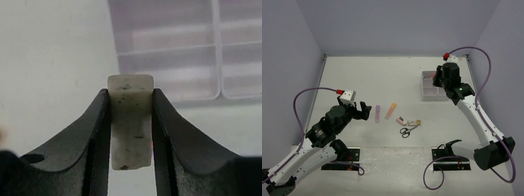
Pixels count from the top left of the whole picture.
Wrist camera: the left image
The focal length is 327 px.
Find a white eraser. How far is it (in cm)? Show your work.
Location: (131, 138)
Edges: (130, 74), (130, 169)
Size in the image = 169 - 74 = 95 px
Real size ~ 4.2 cm
Distance = focal length * real size / size in the image = 327 * 4.2 / 95 = 14.5 cm
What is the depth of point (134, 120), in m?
0.139
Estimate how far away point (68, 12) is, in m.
0.420
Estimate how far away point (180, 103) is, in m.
0.380
